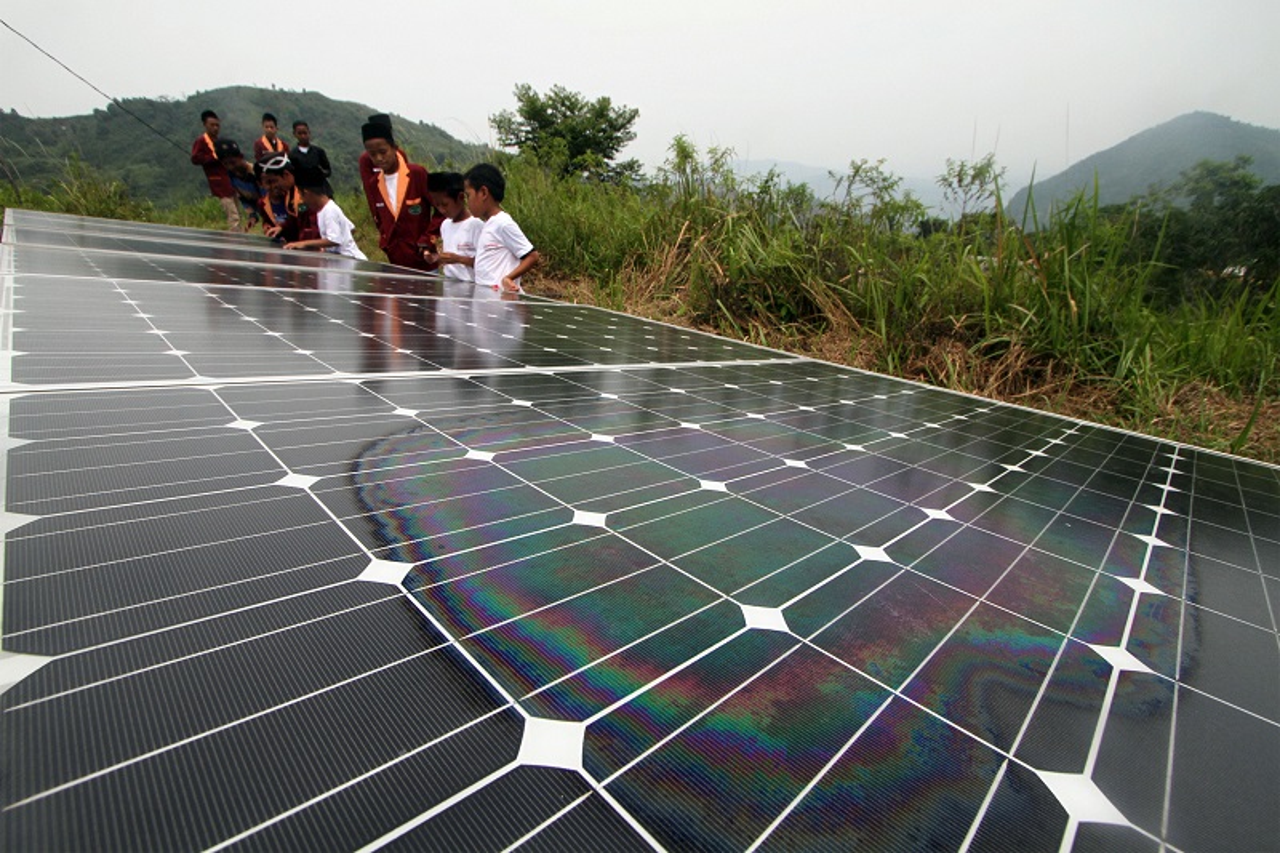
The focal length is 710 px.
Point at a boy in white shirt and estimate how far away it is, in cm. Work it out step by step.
Pixel: (496, 232)
Edges: (480, 164), (512, 292)
Size in the image = sqrt((512 - 480)^2 + (292 - 164)^2) = 132 px
Real size ≈ 80.3 cm
Depth = focal length * real size / size in the image = 710 * 80.3 / 132 = 431.9 cm
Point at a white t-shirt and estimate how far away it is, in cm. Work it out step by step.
Pixel: (500, 250)
Edges: (488, 285), (509, 213)
Size in the image = sqrt((509 - 488)^2 + (285 - 213)^2) = 75 px
Real size ≈ 46.5 cm
Depth = focal length * real size / size in the image = 710 * 46.5 / 75 = 440.2 cm
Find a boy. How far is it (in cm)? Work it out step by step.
Pixel: (397, 200)
Edges: (373, 122), (418, 269)
Size in the image = sqrt((418 - 373)^2 + (269 - 122)^2) = 154 px
Real size ≈ 104.4 cm
Depth = focal length * real size / size in the image = 710 * 104.4 / 154 = 481.3 cm
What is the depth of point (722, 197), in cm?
487.0
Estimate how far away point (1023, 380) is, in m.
3.500
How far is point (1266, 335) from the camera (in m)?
3.273
